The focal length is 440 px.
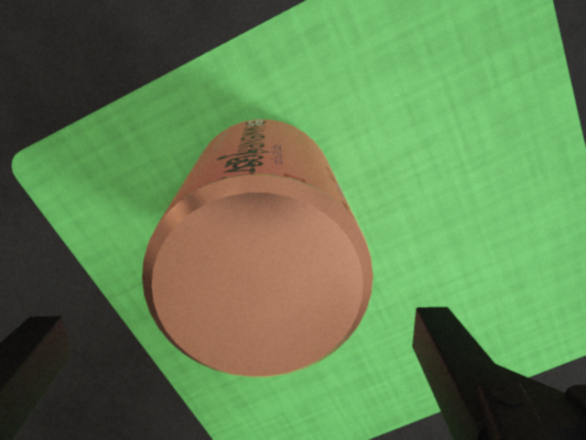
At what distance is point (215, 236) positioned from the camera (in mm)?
132

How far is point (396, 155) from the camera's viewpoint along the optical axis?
0.238 meters

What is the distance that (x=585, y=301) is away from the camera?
0.915 feet

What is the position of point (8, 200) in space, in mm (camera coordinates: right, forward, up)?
(-152, 238, 11)

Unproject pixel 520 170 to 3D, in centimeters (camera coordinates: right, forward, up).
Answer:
(12.6, 24.5, 2.7)

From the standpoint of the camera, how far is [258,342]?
14.6cm

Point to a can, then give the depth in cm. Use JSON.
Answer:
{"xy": [258, 256], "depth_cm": 13.5}

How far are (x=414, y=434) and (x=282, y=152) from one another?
0.252m

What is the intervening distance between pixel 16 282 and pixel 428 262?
0.789ft

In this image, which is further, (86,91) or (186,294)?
(86,91)

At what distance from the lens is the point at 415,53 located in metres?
0.220

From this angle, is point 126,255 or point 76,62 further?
point 126,255

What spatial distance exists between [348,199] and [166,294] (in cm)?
13.4

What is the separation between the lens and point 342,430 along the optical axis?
310 millimetres

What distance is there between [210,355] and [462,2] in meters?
0.195

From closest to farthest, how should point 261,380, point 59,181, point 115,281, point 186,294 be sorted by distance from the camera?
point 186,294 < point 59,181 < point 115,281 < point 261,380

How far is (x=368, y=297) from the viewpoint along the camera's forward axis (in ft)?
0.477

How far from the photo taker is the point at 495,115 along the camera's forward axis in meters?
0.233
